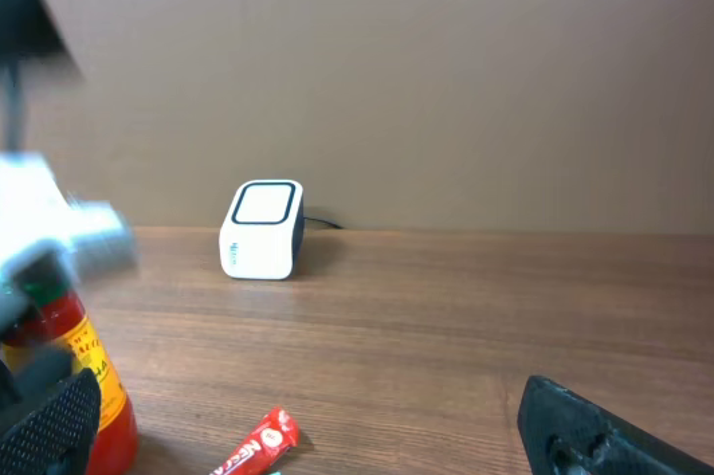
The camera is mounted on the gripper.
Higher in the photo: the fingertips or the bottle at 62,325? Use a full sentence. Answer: The bottle at 62,325 is higher in the photo.
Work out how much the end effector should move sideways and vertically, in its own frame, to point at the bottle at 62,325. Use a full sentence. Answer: The alignment correction needed for the bottle at 62,325 in gripper coordinates is 14.0 cm to the left and 7.6 cm down.
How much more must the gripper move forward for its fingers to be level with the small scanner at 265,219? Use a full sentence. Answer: The along-axis distance from the fingertips to the small scanner at 265,219 works out to 41.6 cm.
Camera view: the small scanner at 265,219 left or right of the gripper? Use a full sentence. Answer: Relative to the end effector, the small scanner at 265,219 falls on the left.
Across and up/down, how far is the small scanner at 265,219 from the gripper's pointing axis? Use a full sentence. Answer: In the tool frame, pointing the fingers straight at the small scanner at 265,219 calls for a shift of 5.7 cm to the left and 12.9 cm down.
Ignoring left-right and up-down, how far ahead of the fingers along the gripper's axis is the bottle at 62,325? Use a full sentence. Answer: Counting only the direction the gripper points, the bottle at 62,325 is ahead of the jaw tips by 12.8 cm.
